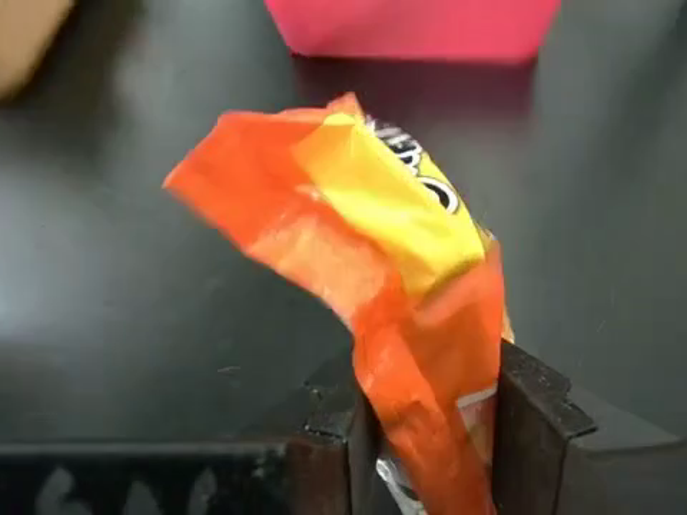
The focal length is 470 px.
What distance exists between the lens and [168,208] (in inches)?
11.06

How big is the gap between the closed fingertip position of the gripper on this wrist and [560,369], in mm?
132

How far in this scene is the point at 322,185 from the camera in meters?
0.08

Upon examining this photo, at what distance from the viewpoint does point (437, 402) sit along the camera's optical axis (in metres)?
0.08

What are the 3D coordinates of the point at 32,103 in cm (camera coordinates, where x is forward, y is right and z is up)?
(33.7, -21.4, 10.6)

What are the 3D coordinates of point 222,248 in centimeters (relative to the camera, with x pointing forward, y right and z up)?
(26.4, -6.6, 0.5)

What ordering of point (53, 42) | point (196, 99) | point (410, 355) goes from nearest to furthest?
point (410, 355) < point (196, 99) < point (53, 42)

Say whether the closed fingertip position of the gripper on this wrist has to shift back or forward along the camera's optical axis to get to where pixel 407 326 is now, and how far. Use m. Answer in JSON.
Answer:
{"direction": "back", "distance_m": 0.031}

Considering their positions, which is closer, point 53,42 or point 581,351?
point 581,351

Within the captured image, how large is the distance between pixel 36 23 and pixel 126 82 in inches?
3.04

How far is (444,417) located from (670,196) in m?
0.23

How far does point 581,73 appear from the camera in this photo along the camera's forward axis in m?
0.28

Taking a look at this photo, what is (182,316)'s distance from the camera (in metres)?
0.25

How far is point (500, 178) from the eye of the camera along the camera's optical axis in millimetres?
256

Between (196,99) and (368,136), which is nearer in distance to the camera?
(368,136)

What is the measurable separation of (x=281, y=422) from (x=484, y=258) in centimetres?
4.2

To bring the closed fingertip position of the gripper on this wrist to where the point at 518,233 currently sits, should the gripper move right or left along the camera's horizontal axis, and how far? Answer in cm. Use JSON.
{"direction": "right", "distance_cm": 7.4}

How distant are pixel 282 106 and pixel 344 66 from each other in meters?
0.05

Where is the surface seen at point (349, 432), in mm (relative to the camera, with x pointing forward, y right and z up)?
(60, 1, -23)

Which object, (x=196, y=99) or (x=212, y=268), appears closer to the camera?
(x=212, y=268)

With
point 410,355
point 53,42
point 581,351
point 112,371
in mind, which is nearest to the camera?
point 410,355

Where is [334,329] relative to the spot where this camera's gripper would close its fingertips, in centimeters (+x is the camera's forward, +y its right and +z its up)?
(12.5, -2.3, -1.6)

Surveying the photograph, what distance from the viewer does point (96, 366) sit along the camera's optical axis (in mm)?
245

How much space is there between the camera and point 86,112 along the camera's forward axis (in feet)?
1.07

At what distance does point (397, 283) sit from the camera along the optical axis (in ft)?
0.26

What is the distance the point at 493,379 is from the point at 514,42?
257 millimetres

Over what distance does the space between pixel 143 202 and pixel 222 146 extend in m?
0.22
